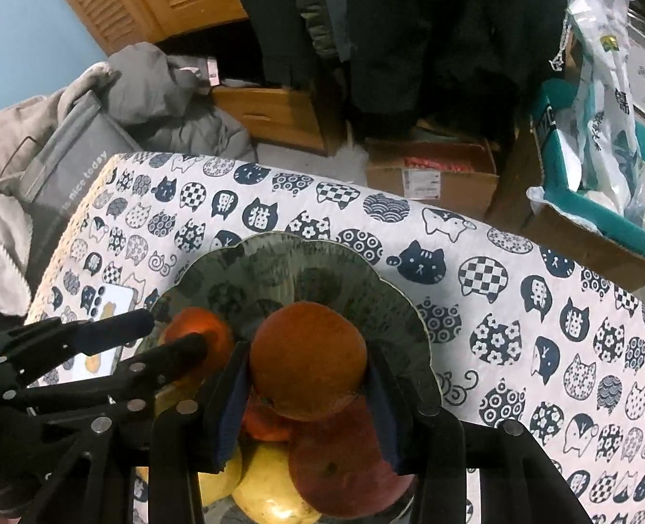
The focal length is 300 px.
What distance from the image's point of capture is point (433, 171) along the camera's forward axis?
516mm

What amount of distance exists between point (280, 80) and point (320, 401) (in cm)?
52.0

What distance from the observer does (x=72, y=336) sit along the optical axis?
4.63 inches

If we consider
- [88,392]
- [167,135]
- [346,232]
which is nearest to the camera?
[88,392]

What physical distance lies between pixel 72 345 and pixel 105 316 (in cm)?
20.0

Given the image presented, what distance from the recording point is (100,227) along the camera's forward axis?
0.340m

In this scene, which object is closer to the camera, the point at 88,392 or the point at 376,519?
the point at 88,392

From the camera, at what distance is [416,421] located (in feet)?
0.230

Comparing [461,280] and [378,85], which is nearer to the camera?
[461,280]

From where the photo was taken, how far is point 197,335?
143 mm

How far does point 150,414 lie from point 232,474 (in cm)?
8.9

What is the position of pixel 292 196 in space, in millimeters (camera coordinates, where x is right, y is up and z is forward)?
(-27, 62, 274)

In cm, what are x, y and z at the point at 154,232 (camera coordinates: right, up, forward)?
(-20.0, 3.8, 31.3)

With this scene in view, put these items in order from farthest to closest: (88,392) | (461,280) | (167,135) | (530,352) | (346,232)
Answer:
1. (167,135)
2. (346,232)
3. (461,280)
4. (530,352)
5. (88,392)

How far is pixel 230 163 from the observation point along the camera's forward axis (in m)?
0.315

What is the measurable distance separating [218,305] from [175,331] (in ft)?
0.369

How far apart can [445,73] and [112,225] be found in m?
0.552

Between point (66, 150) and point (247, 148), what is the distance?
53.9 cm

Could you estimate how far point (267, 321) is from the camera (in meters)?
0.110

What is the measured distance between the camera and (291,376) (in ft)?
0.307

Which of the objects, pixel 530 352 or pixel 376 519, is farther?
pixel 530 352

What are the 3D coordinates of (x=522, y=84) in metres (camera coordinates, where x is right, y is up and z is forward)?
(0.295, 0.263, 0.302)

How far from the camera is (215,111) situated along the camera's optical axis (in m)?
0.734
